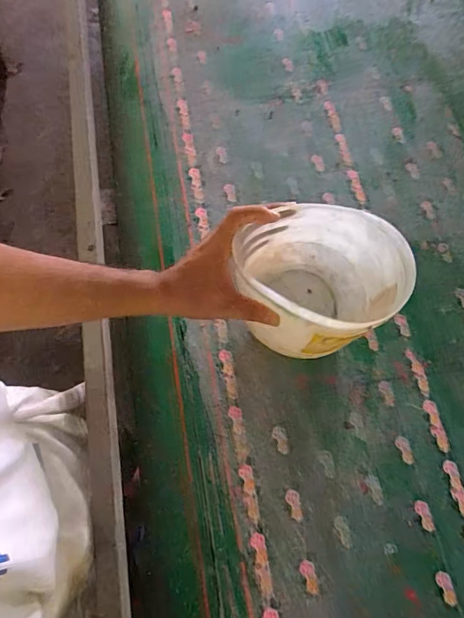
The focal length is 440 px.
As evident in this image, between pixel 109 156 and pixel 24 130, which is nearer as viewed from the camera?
pixel 109 156

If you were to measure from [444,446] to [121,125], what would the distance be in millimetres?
711

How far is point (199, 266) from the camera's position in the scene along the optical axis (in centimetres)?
46.3

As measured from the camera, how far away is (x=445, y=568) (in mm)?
502

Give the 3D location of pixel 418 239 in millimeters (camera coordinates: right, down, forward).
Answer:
(283, -106, 664)

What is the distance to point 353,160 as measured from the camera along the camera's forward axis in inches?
28.08

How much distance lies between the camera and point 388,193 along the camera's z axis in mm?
696

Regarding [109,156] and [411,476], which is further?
[109,156]

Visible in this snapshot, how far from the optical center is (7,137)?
6.447 feet

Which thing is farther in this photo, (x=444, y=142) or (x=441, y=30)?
(x=441, y=30)

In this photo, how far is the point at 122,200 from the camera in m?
0.694

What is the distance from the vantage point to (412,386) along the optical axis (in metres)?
0.579

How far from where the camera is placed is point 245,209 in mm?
452

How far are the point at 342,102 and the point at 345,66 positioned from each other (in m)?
0.091

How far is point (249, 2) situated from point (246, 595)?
3.227ft

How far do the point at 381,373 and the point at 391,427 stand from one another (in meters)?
0.071

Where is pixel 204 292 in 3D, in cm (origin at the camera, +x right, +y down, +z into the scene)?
(-2.9, -1.8, 46.2)

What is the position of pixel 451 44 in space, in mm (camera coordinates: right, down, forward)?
(409, -494, 818)

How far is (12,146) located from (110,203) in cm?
160.3

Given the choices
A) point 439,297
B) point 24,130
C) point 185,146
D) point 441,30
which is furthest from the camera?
point 24,130

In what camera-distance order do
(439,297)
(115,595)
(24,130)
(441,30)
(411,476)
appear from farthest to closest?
(24,130)
(441,30)
(439,297)
(411,476)
(115,595)

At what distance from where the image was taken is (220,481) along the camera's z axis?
1.742ft

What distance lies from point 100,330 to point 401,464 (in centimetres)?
42.2
